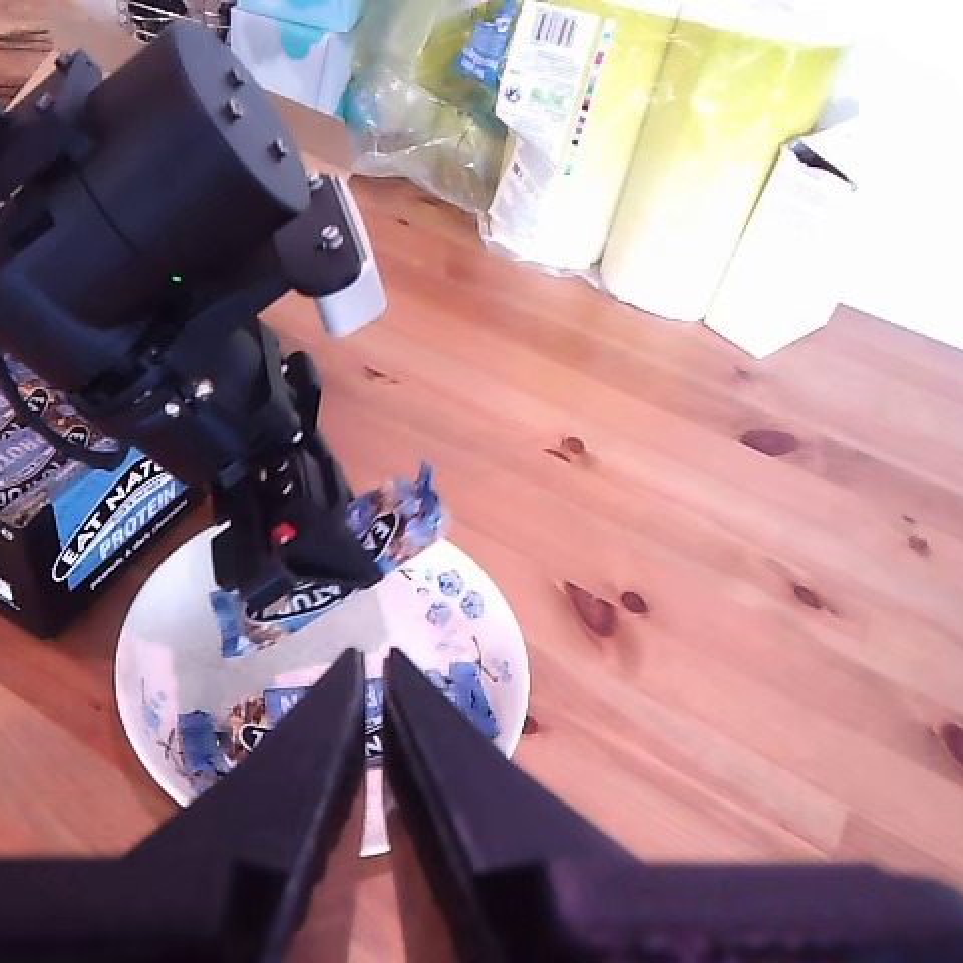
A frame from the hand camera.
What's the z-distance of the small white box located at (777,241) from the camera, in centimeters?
From the lens, the small white box located at (777,241) is about 64.7 cm away.

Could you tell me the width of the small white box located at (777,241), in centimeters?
The physical width of the small white box located at (777,241) comes out to 7.2 cm.

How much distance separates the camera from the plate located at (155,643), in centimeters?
The z-distance from the camera to the plate located at (155,643) is 43.6 cm.

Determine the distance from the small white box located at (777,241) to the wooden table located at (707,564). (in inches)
The small white box located at (777,241) and the wooden table located at (707,564) sit about 10.2 in from each other.

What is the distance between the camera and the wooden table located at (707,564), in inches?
Looking through the camera, the wooden table located at (707,564) is about 21.3 in away.

